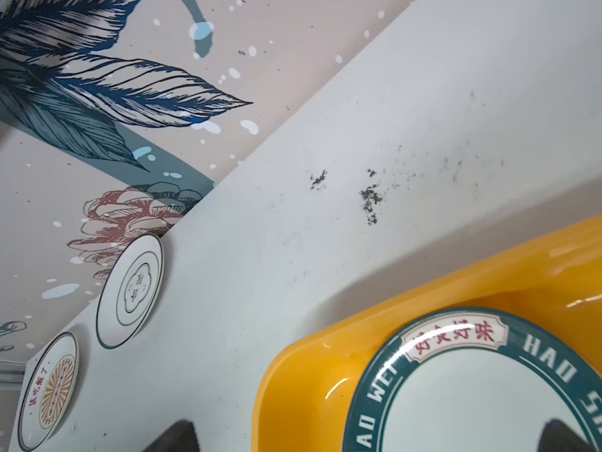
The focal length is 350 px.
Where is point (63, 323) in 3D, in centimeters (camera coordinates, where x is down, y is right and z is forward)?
(18.7, -46.7, 80.6)

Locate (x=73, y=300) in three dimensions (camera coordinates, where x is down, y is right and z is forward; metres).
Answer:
(0.138, -0.426, 0.767)

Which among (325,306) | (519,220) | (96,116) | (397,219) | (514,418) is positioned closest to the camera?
(514,418)

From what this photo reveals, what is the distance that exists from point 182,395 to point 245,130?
358 millimetres

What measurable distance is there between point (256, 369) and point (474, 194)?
11.47 inches

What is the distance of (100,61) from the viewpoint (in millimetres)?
480

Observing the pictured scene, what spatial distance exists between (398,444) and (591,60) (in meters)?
0.34

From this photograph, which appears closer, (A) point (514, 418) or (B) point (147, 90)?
(A) point (514, 418)

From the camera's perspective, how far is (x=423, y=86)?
1.262 ft

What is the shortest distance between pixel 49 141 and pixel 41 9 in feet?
0.54

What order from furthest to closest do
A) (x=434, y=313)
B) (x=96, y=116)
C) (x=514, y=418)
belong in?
(x=96, y=116)
(x=434, y=313)
(x=514, y=418)

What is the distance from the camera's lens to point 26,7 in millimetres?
435

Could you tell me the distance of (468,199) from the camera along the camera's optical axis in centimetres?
29.9

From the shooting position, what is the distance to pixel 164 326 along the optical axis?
55.6cm

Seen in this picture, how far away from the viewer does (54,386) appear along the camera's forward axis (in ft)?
2.33

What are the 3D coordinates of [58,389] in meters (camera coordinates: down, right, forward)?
(0.270, -0.410, 0.692)

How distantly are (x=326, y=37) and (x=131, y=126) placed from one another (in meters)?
0.29

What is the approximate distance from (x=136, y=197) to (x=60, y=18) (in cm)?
24.6

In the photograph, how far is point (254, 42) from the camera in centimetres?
48.3

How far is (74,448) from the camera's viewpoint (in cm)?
59.7

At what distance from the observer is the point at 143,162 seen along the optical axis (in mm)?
583

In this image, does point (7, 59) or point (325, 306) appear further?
point (7, 59)

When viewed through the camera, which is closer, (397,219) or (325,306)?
(397,219)
